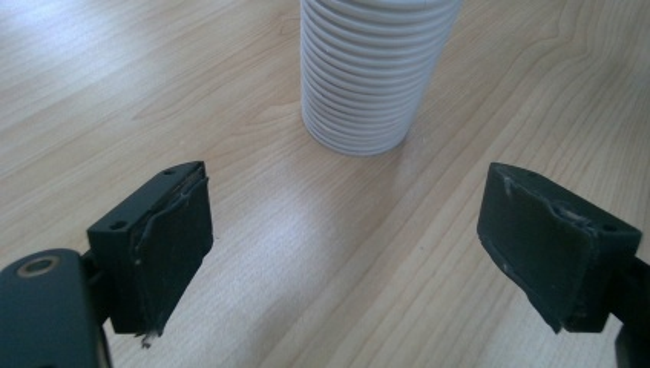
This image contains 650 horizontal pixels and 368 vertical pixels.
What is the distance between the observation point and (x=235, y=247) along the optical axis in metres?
0.172

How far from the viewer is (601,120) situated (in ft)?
0.761

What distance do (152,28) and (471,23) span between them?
10.19 inches

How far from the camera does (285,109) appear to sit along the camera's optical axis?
0.221 metres

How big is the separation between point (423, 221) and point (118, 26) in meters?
0.266

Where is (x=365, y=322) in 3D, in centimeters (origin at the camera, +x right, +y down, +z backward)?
(1.9, 6.5, -15.7)

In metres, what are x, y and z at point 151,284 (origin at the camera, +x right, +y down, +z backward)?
(-0.038, 0.022, -0.071)

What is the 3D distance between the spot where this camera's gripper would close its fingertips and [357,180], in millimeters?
85

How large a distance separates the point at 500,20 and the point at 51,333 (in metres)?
0.345

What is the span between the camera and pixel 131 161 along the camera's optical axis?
195mm

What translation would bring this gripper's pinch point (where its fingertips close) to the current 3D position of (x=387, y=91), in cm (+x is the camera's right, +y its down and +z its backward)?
(2.0, -4.6, -4.7)

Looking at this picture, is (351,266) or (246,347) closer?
(246,347)

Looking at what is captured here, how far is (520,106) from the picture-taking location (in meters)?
0.234

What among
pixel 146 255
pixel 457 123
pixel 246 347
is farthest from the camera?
pixel 457 123

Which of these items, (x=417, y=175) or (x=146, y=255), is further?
(x=417, y=175)

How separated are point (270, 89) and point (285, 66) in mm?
25

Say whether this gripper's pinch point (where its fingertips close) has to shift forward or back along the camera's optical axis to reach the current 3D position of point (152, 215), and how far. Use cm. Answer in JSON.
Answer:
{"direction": "back", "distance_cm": 3.7}

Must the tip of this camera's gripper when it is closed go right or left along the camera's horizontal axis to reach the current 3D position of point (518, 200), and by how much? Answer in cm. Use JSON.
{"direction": "right", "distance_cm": 3.1}

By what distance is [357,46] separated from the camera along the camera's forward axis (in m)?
0.139

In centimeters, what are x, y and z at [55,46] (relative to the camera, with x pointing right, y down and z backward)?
(-19.5, -10.0, -24.0)

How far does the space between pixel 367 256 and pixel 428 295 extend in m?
0.035

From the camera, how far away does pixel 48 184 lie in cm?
18.5

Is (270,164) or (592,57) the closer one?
(270,164)

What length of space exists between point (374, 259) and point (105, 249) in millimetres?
130

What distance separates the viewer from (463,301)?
16.4 cm

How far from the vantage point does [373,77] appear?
0.494 ft

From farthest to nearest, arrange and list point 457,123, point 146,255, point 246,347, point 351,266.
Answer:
point 457,123 > point 351,266 > point 246,347 > point 146,255
